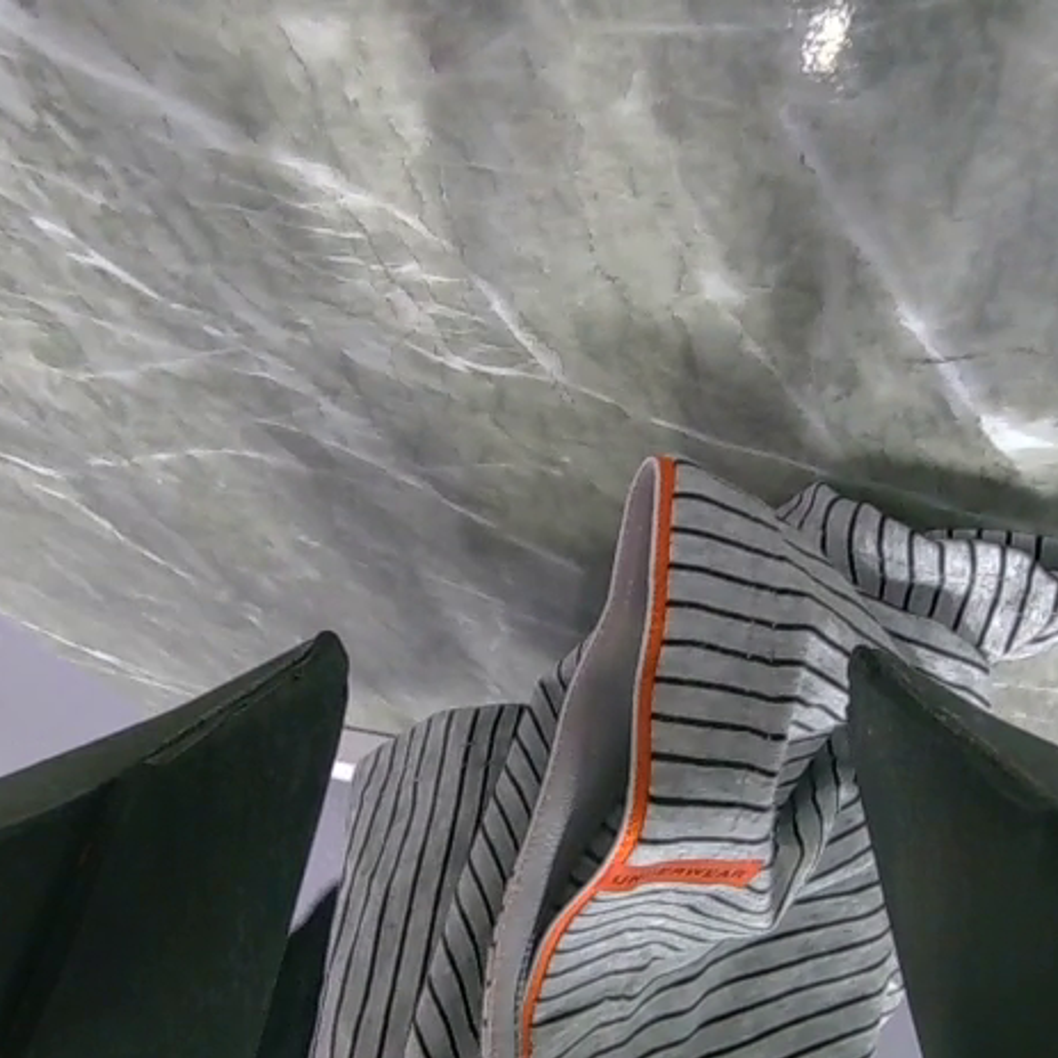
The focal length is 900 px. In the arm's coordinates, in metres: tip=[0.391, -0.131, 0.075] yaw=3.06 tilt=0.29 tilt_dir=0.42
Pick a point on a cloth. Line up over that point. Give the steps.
Cloth: at (615, 890)
Going straight down, the gripper lands at: (606, 621)
Error right in the picture ≈ 0.012 m
Error up in the picture ≈ -0.017 m
Picture right, in the arm's axes = (cos(yaw), sin(yaw)) = (cos(3.06), sin(3.06)) = (-0.997, 0.082)
Picture up, in the arm's axes = (-sin(yaw), cos(yaw)) = (-0.082, -0.997)
Move = error right · picture right + error up · picture up = 0.012 · (-0.997, 0.082) + (-0.017) · (-0.082, -0.997) = (-0.011, 0.018) m
Goal = tip + move = (0.391, -0.131) + (-0.011, 0.018) = (0.380, -0.113) m
Distance to move = √((-0.011)² + 0.018²) = 0.021 m
Already lined up (within 0.02 m)? 0.021 ≥ 0.02, so no
